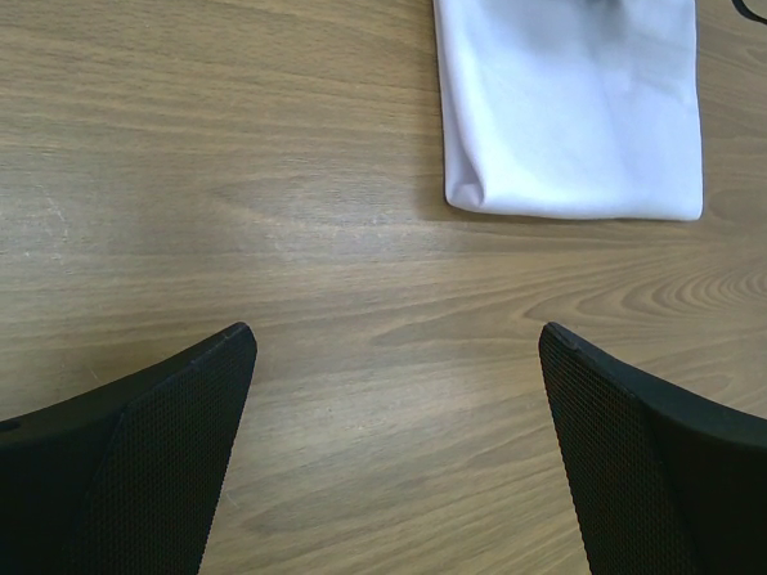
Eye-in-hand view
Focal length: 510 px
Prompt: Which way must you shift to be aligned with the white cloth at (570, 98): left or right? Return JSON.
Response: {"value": "right"}

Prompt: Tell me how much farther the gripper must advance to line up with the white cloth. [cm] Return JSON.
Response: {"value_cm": 17.6}

